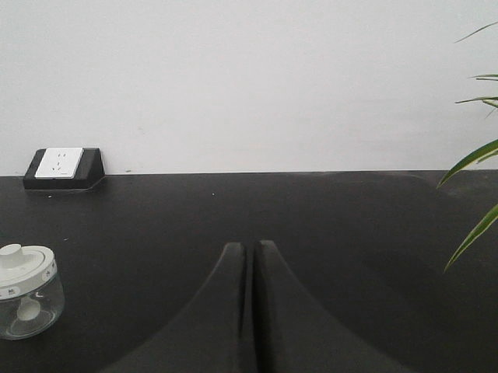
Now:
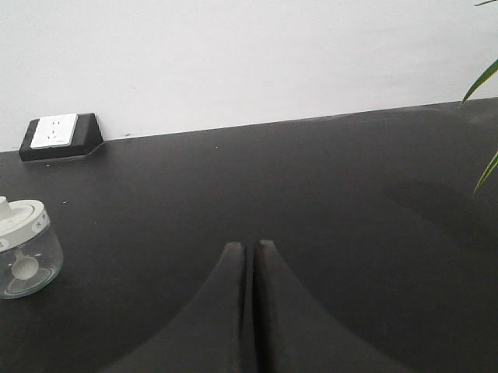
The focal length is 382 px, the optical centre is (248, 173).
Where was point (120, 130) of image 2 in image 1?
[122, 165]
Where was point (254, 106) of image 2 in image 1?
[252, 156]
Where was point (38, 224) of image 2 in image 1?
[48, 272]
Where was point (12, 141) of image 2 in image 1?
[14, 165]
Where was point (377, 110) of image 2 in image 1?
[366, 171]
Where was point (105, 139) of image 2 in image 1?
[106, 173]
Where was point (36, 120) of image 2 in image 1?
[43, 150]
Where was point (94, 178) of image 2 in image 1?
[94, 215]
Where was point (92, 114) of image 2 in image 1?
[98, 149]
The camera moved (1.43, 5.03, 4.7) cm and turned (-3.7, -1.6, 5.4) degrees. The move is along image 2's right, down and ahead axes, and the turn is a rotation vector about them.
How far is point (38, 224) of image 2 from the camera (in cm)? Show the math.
In image 1: (48, 272)
Lens distortion: small
Without the rotation = (48, 272) rotated by (3.7, 1.6, -5.4) degrees = (73, 262)
Shift in y = 262 - 224 = 38 px
Pixels from centre = 262 - 173 = 89 px
Depth = (focal length * move down - pixels from centre * move ahead) / shift = (382 * 5.03 - 89 * 4.7) / 38 = (1921.46 - 418.3) / 38 = 1503.16 / 38 = 39.6 cm
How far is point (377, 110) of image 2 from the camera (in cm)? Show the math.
In image 1: (366, 171)
Lens distortion: small
Without the rotation = (366, 171) rotated by (3.7, 1.6, -5.4) degrees = (376, 134)
Shift in y = 134 - 110 = 24 px
Pixels from centre = 134 - 173 = -39 px
Depth = (focal length * move down - pixels from centre * move ahead) / shift = (382 * 5.03 - (-39) * 4.7) / 24 = (1921.46 - (-183.3)) / 24 = 2104.76 / 24 = 87.7 cm
